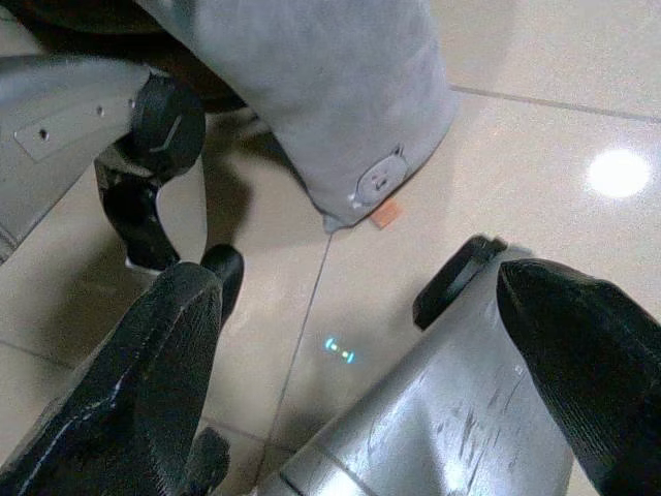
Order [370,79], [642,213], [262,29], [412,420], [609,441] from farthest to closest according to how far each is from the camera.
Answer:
[642,213]
[370,79]
[262,29]
[412,420]
[609,441]

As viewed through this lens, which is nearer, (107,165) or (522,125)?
(107,165)

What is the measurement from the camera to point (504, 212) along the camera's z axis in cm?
54.1

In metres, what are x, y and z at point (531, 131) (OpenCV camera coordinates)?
(0.268, -0.153, 0.564)

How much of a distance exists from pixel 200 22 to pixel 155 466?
1.084 feet

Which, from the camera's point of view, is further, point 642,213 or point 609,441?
point 642,213

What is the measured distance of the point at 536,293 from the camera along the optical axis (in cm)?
8.8

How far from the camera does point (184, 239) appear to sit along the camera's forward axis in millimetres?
458

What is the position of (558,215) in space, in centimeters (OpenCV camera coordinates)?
(28.6, -3.8, 53.1)

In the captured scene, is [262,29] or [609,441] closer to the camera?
[609,441]

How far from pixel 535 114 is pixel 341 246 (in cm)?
32.0

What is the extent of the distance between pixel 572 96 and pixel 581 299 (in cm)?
60.8

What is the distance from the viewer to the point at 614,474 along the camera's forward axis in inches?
2.74

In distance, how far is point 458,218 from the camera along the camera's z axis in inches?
21.55

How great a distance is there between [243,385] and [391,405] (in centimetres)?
45.2

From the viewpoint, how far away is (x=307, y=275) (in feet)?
1.872

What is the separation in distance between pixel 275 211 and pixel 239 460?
1.080 feet

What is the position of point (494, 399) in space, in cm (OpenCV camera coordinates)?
(5.7, 5.5, 14.9)

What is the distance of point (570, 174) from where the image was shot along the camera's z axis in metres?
0.543

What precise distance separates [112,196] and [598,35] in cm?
66.0

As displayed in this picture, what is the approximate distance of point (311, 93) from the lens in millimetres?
392

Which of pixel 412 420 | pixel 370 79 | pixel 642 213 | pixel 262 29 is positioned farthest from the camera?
pixel 642 213

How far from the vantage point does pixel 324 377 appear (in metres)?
0.539
